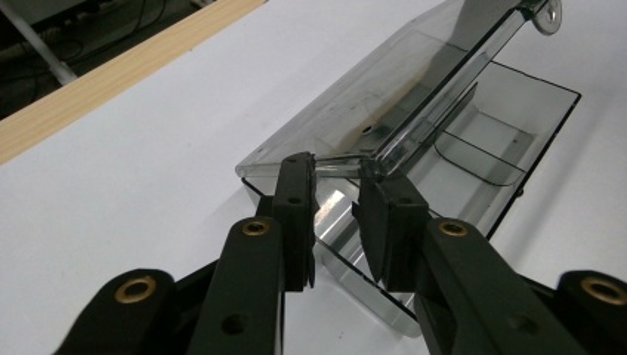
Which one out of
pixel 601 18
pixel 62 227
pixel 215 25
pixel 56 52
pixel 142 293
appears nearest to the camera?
pixel 142 293

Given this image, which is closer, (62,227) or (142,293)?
(142,293)

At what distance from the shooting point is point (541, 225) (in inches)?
7.96

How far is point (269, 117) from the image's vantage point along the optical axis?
0.274 metres

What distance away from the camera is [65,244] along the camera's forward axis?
22.0 cm

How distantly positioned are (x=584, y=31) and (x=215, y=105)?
1.177 feet

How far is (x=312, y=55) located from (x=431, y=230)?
27.8 cm

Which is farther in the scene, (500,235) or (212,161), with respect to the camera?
(212,161)

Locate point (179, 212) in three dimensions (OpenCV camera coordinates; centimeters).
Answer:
(-9.6, 2.5, 22.9)

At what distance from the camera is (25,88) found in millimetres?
1358

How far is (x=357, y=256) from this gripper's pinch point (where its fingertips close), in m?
0.095

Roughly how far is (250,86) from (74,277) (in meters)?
0.200

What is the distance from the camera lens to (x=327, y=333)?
0.177 m

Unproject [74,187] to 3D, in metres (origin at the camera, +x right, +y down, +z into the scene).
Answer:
(-0.186, 0.007, 0.248)

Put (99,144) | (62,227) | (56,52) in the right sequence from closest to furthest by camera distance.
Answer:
(62,227), (99,144), (56,52)

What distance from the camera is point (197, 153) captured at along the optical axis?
0.259 m

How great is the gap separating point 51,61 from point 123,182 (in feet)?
4.659

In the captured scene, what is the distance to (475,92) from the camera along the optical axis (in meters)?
0.250

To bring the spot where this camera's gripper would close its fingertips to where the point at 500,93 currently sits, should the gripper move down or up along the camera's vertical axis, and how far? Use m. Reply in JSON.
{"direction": "up", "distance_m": 0.070}

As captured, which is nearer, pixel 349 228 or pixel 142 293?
pixel 142 293

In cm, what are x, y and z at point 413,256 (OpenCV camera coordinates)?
(2.6, 2.1, 8.4)

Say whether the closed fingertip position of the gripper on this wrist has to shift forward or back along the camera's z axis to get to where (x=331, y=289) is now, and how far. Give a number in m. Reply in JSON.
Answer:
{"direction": "forward", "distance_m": 0.077}

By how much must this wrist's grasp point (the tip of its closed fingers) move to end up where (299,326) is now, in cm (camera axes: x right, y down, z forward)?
(-1.8, 7.6, 6.7)

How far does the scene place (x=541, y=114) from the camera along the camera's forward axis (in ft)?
0.750

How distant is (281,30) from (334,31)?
58 millimetres

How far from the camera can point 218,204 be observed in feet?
0.752
